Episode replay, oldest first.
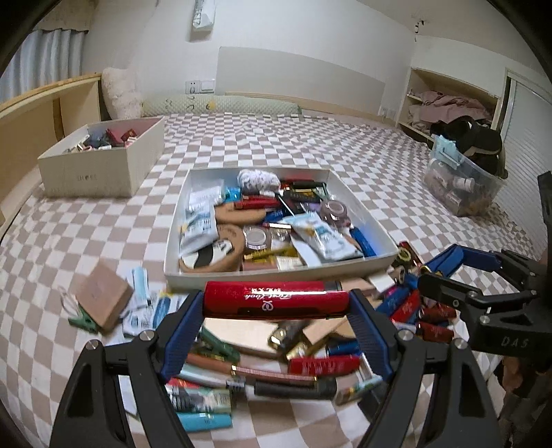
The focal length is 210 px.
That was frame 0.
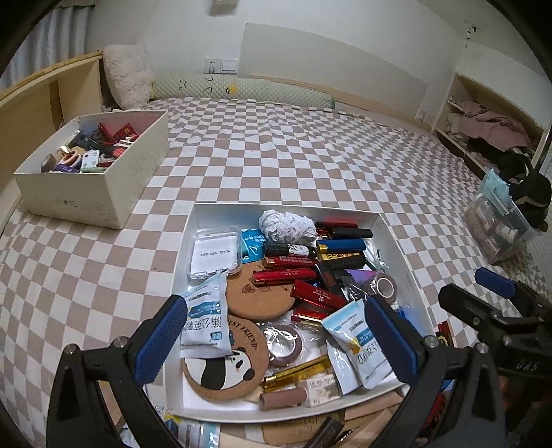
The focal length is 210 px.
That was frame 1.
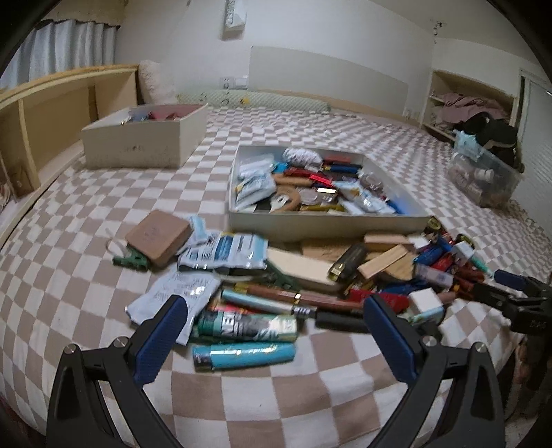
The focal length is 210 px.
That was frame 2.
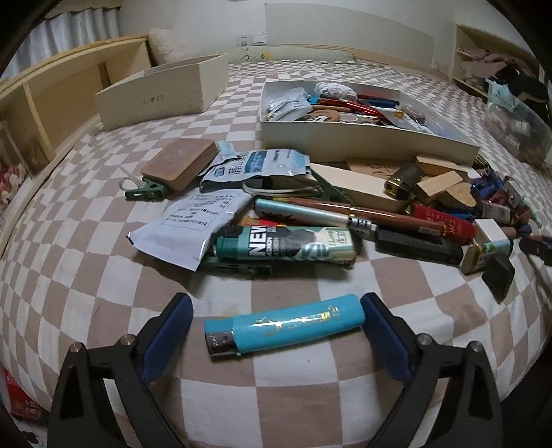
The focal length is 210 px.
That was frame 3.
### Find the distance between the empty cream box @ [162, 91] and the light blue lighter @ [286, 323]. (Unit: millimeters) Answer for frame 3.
roughly 488 mm

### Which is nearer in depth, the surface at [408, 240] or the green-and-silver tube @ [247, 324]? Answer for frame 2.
the green-and-silver tube @ [247, 324]

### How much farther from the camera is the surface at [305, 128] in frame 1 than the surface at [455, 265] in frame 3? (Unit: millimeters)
544 mm

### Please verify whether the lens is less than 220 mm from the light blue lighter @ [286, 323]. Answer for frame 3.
yes

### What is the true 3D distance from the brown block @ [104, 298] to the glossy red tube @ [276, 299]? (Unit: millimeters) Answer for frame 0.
roughly 210 mm

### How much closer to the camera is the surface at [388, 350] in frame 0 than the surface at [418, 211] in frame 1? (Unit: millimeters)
399 mm

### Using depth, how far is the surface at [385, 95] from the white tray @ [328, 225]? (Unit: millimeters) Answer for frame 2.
roughly 1528 mm

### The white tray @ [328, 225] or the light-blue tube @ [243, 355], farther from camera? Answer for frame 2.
the white tray

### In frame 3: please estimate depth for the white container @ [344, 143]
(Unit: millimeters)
roughly 195 mm

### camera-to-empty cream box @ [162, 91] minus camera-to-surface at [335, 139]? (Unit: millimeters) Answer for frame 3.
roughly 136 mm

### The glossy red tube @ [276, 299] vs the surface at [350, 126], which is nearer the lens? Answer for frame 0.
the glossy red tube @ [276, 299]

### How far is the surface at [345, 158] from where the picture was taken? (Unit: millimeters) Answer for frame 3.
roughly 210 mm

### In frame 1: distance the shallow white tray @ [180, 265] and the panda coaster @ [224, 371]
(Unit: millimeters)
roughly 130 mm

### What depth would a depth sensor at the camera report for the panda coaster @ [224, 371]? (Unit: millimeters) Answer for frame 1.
roughly 172 mm

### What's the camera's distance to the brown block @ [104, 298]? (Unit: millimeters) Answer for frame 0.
roughly 176 mm

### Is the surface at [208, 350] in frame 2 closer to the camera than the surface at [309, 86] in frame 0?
yes

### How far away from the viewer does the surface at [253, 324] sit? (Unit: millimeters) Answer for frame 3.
roughly 94 mm

